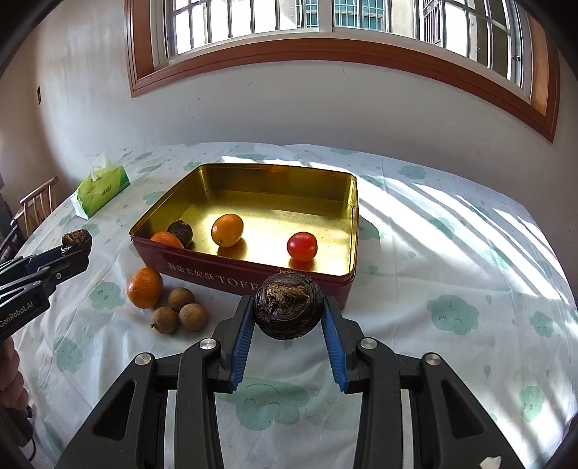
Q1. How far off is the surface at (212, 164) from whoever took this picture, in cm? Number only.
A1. 31.4

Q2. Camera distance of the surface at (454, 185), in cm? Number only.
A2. 36.1

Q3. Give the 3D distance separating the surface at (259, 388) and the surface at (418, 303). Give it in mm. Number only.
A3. 164

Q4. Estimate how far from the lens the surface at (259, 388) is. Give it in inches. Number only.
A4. 5.5

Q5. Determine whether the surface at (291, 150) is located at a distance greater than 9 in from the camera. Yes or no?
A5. yes

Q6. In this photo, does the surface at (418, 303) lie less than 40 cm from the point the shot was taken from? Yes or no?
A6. yes

